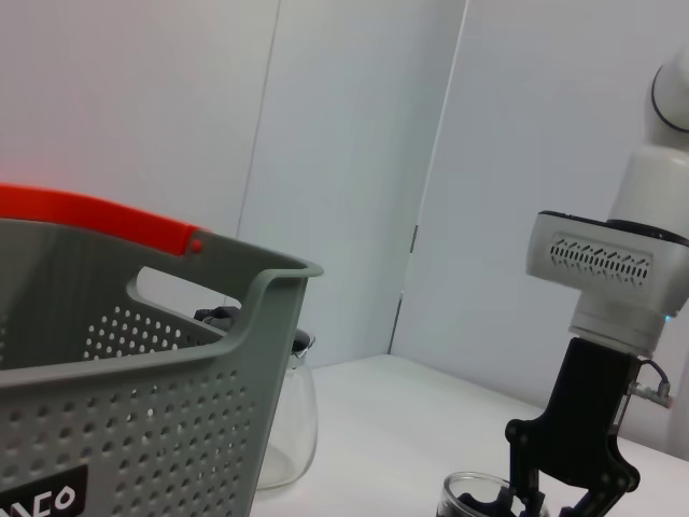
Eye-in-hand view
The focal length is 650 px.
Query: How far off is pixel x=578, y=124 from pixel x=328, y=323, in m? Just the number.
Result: 0.426
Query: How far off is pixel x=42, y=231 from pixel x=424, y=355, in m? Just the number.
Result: 0.644
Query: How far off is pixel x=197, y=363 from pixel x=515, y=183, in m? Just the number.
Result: 0.717
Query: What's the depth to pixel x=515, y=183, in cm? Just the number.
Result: 92.4
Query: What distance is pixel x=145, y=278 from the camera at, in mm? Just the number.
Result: 605
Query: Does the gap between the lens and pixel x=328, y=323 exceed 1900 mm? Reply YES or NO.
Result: NO
